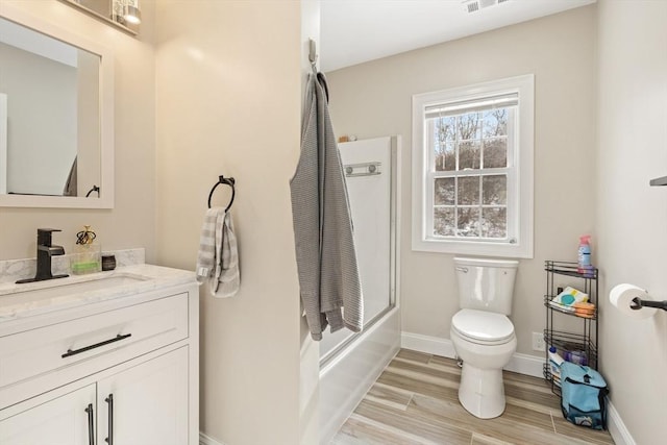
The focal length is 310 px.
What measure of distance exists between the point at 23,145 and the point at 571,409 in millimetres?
2924

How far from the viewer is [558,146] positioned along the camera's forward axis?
2051mm

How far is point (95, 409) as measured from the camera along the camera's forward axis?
1033mm

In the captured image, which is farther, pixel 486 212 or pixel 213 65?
pixel 486 212

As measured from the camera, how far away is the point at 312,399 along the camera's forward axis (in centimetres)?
131

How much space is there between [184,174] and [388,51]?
76.2 inches

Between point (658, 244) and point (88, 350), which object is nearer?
point (88, 350)

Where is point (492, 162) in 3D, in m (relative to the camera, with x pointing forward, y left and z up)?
(2.32, -1.20, 0.46)

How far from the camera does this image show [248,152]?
4.40ft

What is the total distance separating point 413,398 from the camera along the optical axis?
1.91 meters

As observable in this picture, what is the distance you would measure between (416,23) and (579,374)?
2422mm

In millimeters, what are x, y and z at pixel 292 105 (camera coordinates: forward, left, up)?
(1219, 163, 463)

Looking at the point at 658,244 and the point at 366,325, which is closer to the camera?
the point at 658,244

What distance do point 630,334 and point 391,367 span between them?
1.40m

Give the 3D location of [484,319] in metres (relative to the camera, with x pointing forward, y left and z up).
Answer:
(1.97, -0.97, -0.62)

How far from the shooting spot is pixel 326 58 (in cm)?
267

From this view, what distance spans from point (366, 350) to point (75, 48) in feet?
7.13

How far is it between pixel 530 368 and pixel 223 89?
2.62 meters

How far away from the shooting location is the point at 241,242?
4.52 ft

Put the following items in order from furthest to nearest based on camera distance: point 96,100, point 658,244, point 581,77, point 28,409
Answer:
point 581,77 → point 96,100 → point 658,244 → point 28,409

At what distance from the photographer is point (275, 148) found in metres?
1.28

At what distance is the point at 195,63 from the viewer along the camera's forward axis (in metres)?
1.50

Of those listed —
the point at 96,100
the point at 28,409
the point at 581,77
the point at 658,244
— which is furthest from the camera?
the point at 581,77
